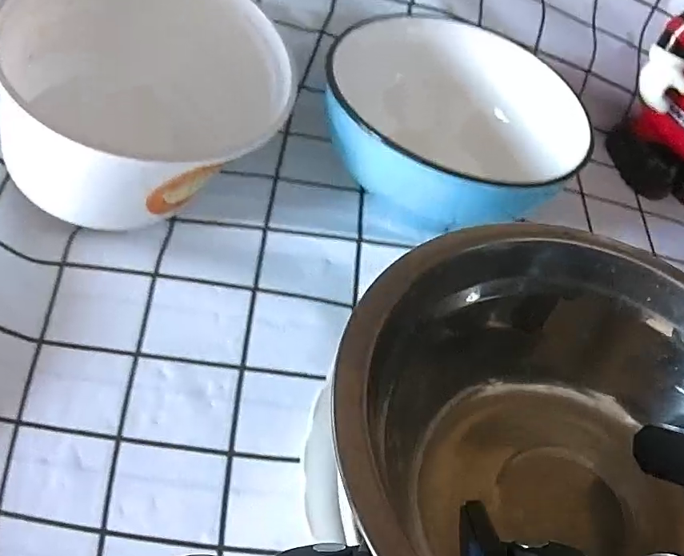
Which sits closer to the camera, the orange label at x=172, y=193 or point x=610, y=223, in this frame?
the orange label at x=172, y=193

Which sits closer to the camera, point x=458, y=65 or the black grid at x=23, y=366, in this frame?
the black grid at x=23, y=366

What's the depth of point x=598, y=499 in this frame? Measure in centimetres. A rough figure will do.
about 17 centimetres

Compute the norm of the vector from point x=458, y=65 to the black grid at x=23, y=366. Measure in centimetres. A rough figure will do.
about 28 centimetres

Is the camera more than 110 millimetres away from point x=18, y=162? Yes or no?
yes

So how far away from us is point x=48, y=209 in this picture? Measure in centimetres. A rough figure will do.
about 26 centimetres

